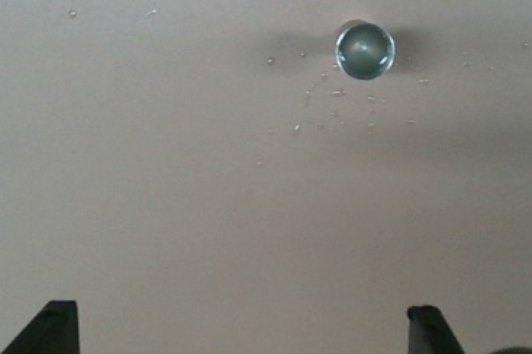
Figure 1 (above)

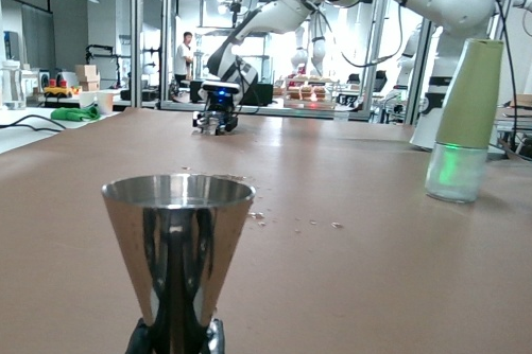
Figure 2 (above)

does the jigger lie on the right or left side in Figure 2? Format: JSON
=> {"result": "left"}
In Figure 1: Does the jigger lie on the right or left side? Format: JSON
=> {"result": "right"}
